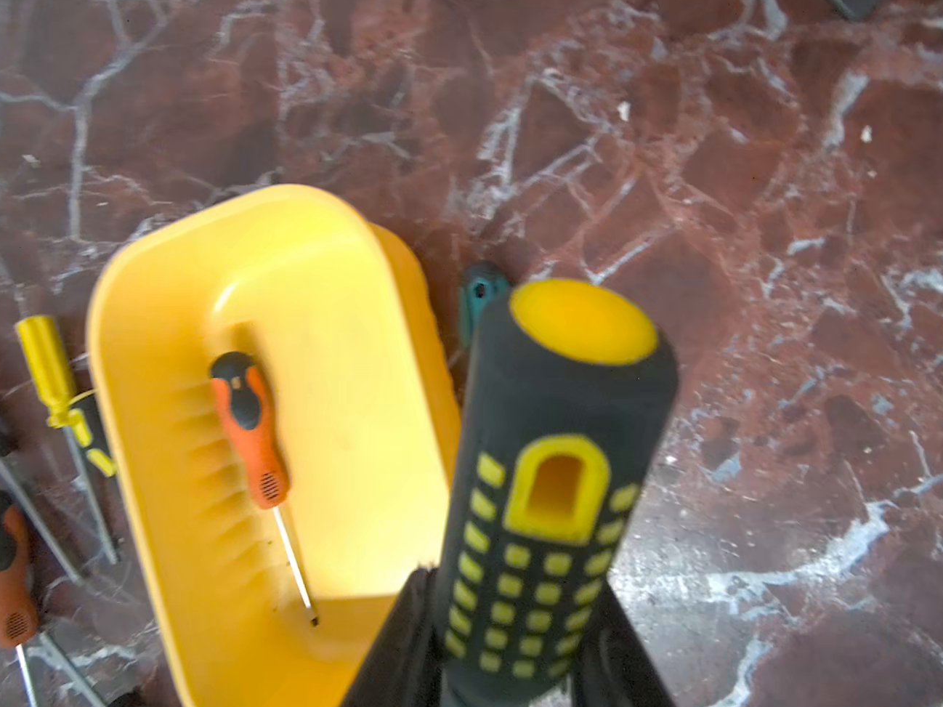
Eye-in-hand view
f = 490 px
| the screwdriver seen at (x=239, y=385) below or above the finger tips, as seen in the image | Above. |
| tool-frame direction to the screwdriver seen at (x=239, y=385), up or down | Down. |
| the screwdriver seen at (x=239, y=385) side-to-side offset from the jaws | Left: 14.3 cm. |
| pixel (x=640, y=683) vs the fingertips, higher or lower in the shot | Lower. |
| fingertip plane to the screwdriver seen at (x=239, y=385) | 15.6 cm. |
